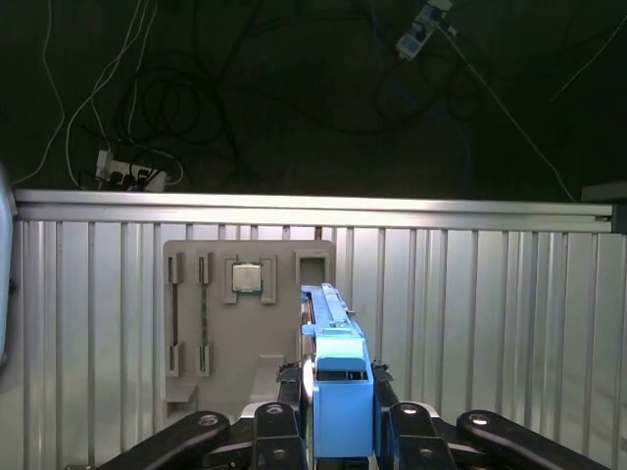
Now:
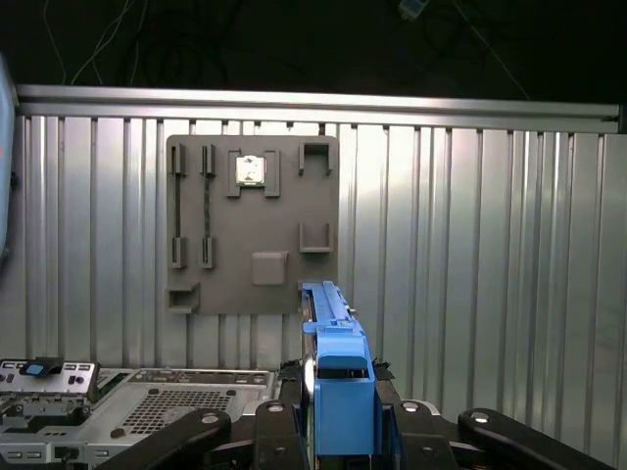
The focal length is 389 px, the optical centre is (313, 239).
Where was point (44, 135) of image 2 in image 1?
[42, 239]
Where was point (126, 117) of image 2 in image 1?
[124, 222]
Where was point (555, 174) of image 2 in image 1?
[550, 273]
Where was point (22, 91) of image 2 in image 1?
[20, 197]
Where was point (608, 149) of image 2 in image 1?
[602, 248]
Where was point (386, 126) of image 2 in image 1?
[382, 229]
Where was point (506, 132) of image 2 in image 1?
[502, 233]
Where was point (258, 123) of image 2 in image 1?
[254, 227]
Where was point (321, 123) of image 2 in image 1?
[318, 227]
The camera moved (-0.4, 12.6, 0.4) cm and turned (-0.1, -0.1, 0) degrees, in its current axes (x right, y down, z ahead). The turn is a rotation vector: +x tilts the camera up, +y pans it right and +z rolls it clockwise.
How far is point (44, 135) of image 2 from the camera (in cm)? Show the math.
Same point in image 1: (42, 239)
Lens distortion: small
Corrected for the turn = (42, 239) rotated by (0.1, 0.1, 0) degrees = (43, 238)
Parallax in y = 238 - 135 = 103 px
Pixels from centre = 238 - 239 = -1 px
Depth = (focal length × move down - pixels from centre × move ahead) / parallax = (389 × 12.6 - (-1) × 0.4) / 103 = (4901.4 - (-0.4)) / 103 = 4901.8 / 103 = 47.6 cm
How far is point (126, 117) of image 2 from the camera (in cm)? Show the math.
Same point in image 1: (124, 222)
Lens distortion: small
Corrected for the turn = (124, 222) rotated by (0.1, 0.1, 0) degrees = (125, 221)
Parallax in y = 221 - 117 = 104 px
Pixels from centre = 221 - 239 = -18 px
Depth = (focal length × move down - pixels from centre × move ahead) / parallax = (389 × 12.6 - (-18) × 0.4) / 104 = (4901.4 - (-7.2)) / 104 = 4908.6 / 104 = 47.2 cm
